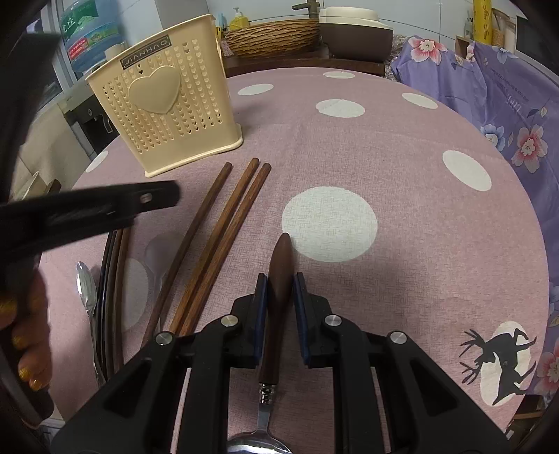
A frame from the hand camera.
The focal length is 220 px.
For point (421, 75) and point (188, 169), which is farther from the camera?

point (421, 75)

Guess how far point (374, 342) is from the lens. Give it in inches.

2.6

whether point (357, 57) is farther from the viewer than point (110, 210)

Yes

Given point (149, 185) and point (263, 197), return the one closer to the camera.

point (149, 185)

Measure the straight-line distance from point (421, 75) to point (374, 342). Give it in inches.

28.1

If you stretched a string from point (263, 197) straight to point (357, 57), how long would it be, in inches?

24.5

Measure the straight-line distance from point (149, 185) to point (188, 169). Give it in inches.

4.7

